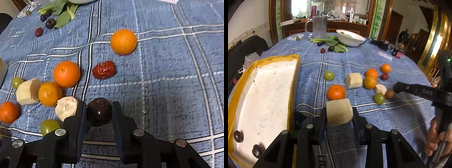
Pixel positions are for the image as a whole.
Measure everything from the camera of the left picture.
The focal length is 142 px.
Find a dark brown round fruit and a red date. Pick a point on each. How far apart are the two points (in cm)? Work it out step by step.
Dark brown round fruit: pixel (99, 114), depth ~ 11.4 cm
Red date: pixel (104, 69), depth ~ 16.8 cm
Difference across the image ~ 3.8 cm
Depth difference = 16.8 - 11.4 = 5.4 cm
Total distance = sqrt(difference across the image**2 + depth difference**2) = sqrt(3.8**2 + 5.4**2) = 6.6 cm
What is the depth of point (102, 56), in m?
0.201
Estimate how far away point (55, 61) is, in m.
0.234
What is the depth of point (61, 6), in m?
0.361
